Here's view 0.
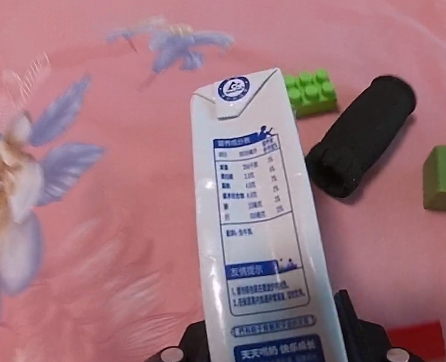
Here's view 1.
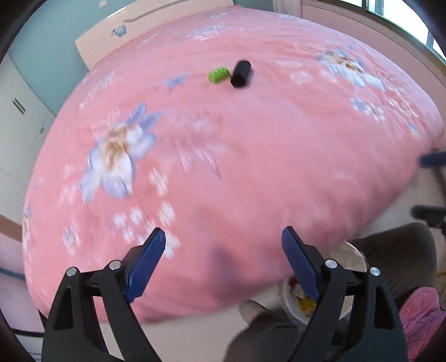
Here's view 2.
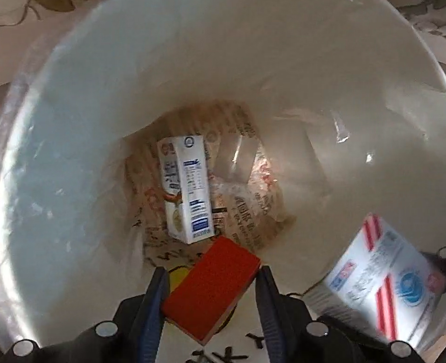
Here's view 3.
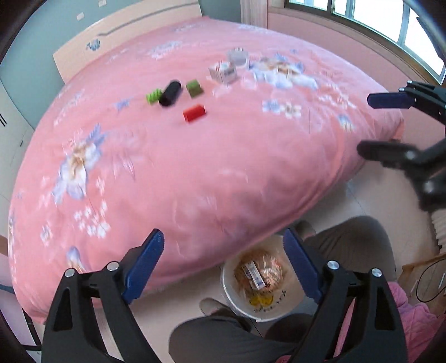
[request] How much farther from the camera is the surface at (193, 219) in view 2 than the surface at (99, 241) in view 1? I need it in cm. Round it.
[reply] 12
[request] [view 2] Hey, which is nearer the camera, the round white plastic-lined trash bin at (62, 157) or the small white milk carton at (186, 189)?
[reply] round white plastic-lined trash bin
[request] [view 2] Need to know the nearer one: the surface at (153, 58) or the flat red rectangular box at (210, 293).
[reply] flat red rectangular box at (210, 293)
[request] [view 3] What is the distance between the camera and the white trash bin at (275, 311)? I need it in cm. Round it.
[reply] 38
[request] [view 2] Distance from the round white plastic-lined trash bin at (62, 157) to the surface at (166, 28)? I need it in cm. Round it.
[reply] 7
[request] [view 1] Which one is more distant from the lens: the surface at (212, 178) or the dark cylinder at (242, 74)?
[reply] dark cylinder at (242, 74)
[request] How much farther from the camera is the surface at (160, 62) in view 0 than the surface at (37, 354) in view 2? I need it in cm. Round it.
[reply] 17
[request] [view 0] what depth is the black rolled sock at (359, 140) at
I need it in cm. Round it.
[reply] 15
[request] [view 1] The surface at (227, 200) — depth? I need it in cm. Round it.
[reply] 19
